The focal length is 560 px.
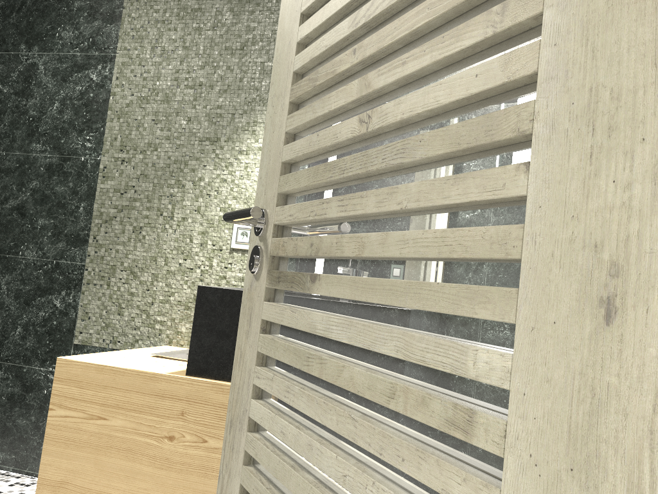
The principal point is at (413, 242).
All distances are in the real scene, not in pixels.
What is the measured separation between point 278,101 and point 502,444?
3.11 feet

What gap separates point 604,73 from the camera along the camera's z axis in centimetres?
51

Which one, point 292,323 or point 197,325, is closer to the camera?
point 292,323

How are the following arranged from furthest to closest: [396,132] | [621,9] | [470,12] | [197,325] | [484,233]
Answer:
[197,325], [396,132], [470,12], [484,233], [621,9]

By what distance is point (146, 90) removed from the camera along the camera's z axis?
9.50 ft

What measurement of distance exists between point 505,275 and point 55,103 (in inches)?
127

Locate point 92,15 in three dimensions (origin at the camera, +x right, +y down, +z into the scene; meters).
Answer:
(-1.73, -1.23, 3.02)

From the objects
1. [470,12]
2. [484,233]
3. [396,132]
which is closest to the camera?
[484,233]

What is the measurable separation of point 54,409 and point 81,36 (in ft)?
6.64

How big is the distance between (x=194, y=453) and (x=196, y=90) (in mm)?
1775

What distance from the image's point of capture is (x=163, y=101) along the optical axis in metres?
2.87

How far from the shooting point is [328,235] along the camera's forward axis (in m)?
0.95

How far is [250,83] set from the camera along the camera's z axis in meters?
2.77

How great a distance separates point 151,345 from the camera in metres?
2.73

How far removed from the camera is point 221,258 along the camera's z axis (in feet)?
8.86

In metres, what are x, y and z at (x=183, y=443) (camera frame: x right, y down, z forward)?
(-0.80, 0.70, 1.95)

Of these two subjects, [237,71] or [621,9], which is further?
[237,71]

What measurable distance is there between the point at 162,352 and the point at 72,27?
1.92m

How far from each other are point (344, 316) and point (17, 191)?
2930 mm

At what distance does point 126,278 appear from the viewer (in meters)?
2.80

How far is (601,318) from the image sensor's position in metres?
0.48

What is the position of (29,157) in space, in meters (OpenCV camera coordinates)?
(-2.06, -0.46, 3.01)

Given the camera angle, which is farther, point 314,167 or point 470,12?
point 314,167
